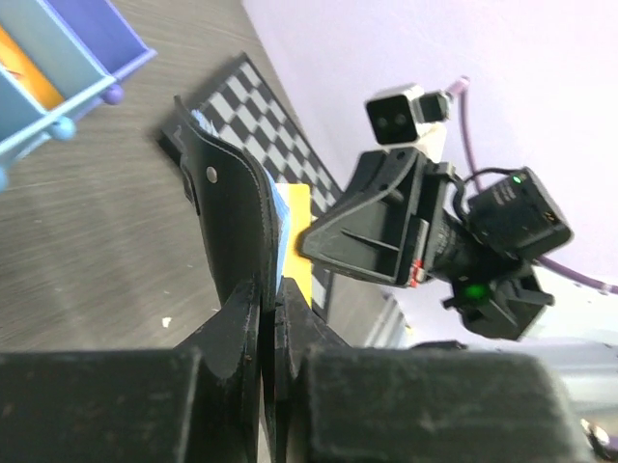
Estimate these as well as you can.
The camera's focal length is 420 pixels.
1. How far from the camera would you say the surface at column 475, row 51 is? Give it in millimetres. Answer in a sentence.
The range from the camera to the surface at column 475, row 51 is 703 mm.
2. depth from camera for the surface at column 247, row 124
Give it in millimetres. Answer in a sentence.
The surface at column 247, row 124 has a depth from the camera of 573 mm.
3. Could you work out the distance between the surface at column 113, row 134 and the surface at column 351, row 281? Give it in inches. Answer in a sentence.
The vector from the surface at column 113, row 134 to the surface at column 351, row 281 has a length of 18.3 in.
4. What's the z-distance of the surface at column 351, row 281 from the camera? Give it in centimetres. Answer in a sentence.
The surface at column 351, row 281 appears at a camera distance of 72.4 cm.
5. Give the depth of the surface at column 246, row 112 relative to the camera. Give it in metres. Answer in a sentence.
From the viewpoint of this photo, the surface at column 246, row 112 is 0.585 m away.
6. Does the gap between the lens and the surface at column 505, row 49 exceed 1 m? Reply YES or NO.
NO.
